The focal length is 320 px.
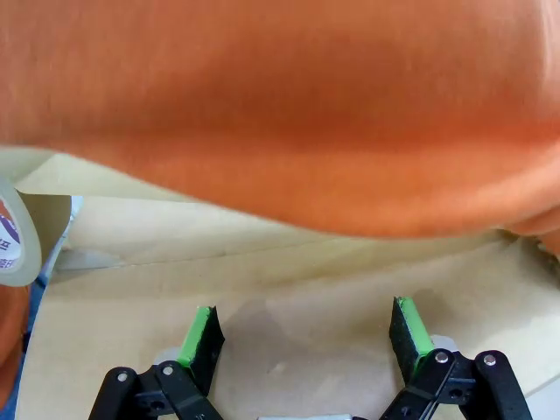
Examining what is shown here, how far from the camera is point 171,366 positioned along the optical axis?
0.333 ft

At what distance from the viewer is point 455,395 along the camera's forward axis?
8.3cm

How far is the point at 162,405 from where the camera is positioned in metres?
0.09

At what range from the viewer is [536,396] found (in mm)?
109

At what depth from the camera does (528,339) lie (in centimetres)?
13.3

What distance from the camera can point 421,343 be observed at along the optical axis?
0.11 metres

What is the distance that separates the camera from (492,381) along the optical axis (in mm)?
73

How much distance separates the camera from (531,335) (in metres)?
0.13
